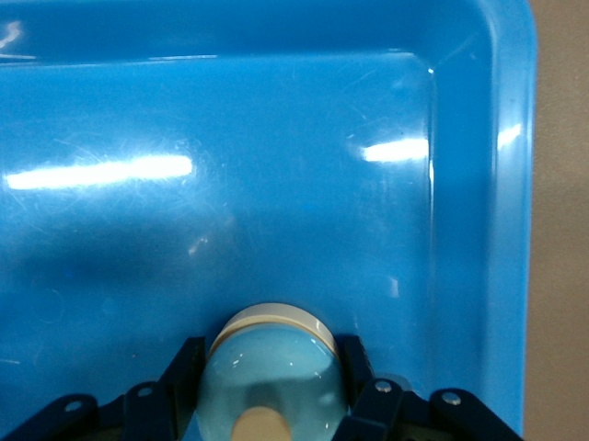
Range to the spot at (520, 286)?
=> 0.120 meters
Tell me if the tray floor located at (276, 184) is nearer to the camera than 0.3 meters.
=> yes
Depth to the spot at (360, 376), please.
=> 0.122 meters
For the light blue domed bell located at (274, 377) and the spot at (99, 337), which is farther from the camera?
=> the spot at (99, 337)
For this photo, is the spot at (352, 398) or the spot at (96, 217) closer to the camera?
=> the spot at (352, 398)
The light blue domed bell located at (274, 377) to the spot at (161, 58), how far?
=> 0.136 meters
